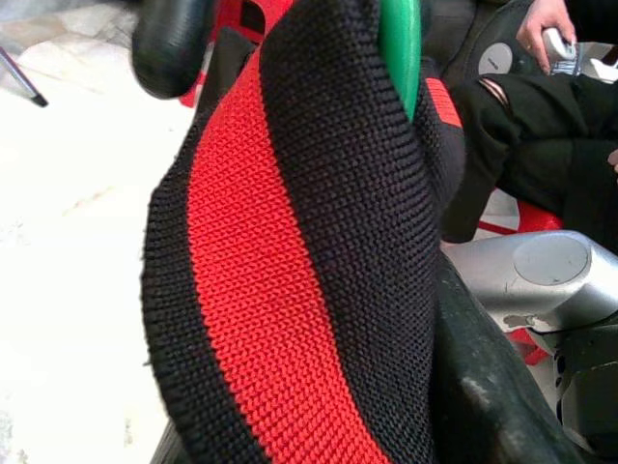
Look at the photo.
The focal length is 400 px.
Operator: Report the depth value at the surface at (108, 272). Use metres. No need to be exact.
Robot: 0.87 m.
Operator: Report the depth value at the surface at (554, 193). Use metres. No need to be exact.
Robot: 0.68 m.
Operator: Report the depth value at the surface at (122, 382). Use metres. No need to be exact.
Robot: 0.76 m.
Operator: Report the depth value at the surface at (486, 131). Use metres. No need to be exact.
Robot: 0.65 m.
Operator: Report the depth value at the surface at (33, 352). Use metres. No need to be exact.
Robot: 0.75 m.
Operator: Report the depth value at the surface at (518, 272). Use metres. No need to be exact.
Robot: 0.33 m.
